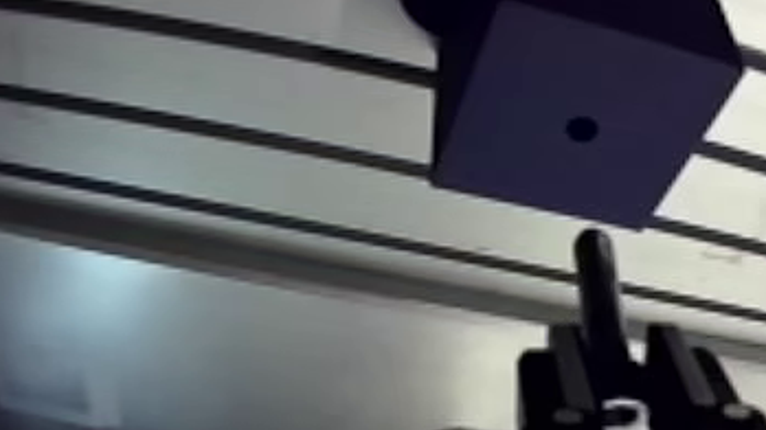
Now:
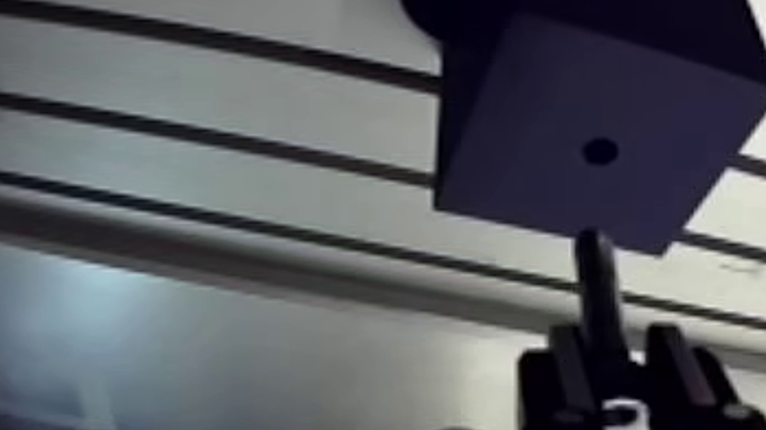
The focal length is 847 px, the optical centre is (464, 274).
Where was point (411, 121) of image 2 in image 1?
[411, 115]
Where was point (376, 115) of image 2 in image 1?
[376, 108]
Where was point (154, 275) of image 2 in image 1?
[164, 265]
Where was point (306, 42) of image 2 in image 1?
[312, 39]
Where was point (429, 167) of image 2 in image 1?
[427, 158]
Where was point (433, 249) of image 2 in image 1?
[434, 239]
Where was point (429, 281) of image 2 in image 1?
[425, 271]
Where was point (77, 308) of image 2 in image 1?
[88, 300]
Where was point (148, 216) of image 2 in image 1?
[158, 208]
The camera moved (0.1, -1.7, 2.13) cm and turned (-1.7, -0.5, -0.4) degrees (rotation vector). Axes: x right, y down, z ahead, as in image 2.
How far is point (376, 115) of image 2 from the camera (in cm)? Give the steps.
Same point in image 1: (376, 108)
Lens distortion: small
With the camera's turn undone = (376, 108) rotated by (1.7, 0.5, 0.4) degrees = (384, 81)
Disparity in y = 81 - 115 = -34 px
Pixels from centre = 81 - 274 = -193 px
Depth = (focal length * move down - pixels from centre * move ahead) / disparity = (847 * (-1.7) - (-193) * 2.13) / (-34) = (-1439.9 - (-411.09)) / (-34) = -1028.81 / (-34) = 30.3 cm
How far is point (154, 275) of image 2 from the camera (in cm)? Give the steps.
Same point in image 1: (164, 265)
Lens distortion: too large to triangulate
Depth by eye ~ 37.2 cm
